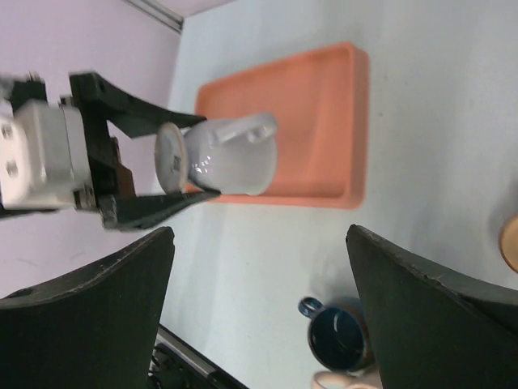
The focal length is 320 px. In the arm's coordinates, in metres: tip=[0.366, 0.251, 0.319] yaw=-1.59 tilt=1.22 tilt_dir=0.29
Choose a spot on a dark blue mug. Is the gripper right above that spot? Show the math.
Dark blue mug: at (338, 342)
Where the gripper would land: (423, 248)
Error right in the image ≈ -0.112 m
Error up in the image ≈ -0.118 m
Image right, in the arm's axes = (cos(yaw), sin(yaw)) = (cos(-1.59), sin(-1.59)) = (-0.019, -1.000)
Image up, in the arm's axes = (-sin(yaw), cos(yaw)) = (1.000, -0.019)
Move = error right * image right + error up * image up = -0.112 * (-0.019, -1.000) + (-0.118) * (1.000, -0.019) = (-0.116, 0.114) m
Target = tip + move = (0.366, 0.251) + (-0.116, 0.114) = (0.250, 0.365) m
Length of the move = sqrt((-0.116)^2 + 0.114^2) = 0.163 m
Lined up (within 0.02 m)? 0.163 >= 0.02, so no
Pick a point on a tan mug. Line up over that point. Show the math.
Tan mug: at (328, 376)
Where the gripper would land: (423, 248)
Error right in the image ≈ -0.102 m
Error up in the image ≈ -0.145 m
Image right, in the arm's axes = (cos(yaw), sin(yaw)) = (cos(-1.59), sin(-1.59)) = (-0.019, -1.000)
Image up, in the arm's axes = (-sin(yaw), cos(yaw)) = (1.000, -0.019)
Move = error right * image right + error up * image up = -0.102 * (-0.019, -1.000) + (-0.145) * (1.000, -0.019) = (-0.143, 0.105) m
Target = tip + move = (0.366, 0.251) + (-0.143, 0.105) = (0.223, 0.356) m
Length of the move = sqrt((-0.143)^2 + 0.105^2) = 0.177 m
Already lined up (within 0.02 m)? 0.177 >= 0.02, so no
